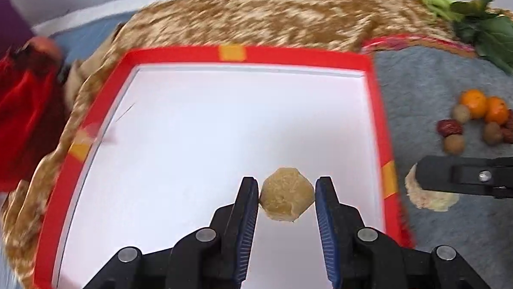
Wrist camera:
Moving the tan faceted chunk toward the red-rimmed white tray at x=252, y=59: up or down, as seen in the picture? Answer in JSON.
Answer: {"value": "up"}
The red-rimmed white tray at x=252, y=59 is fixed in place. Closer to the camera or farther from it: which way does the tan faceted chunk have to go to reach it? Answer in JSON.
Answer: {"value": "farther"}
